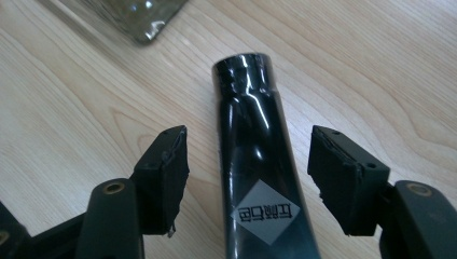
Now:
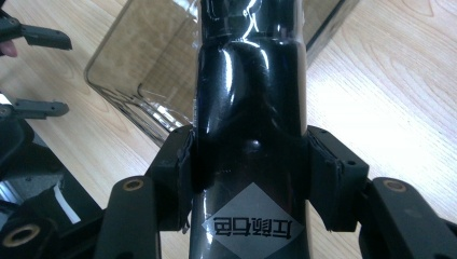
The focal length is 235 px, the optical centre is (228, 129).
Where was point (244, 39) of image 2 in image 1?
moved
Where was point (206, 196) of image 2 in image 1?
moved
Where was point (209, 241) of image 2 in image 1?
moved
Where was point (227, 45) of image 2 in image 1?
moved
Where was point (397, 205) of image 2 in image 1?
on the gripper
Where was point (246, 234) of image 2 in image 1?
moved
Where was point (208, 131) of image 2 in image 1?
moved
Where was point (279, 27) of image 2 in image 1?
moved
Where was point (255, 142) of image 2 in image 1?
moved
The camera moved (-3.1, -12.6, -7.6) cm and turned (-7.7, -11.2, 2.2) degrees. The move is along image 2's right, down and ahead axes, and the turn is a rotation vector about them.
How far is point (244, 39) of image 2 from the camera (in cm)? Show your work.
In image 1: it moved, so can't triangulate
Depth by eye ≈ 7.8 cm
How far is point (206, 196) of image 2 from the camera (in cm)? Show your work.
In image 1: it moved, so can't triangulate
Depth by eye ≈ 8.0 cm
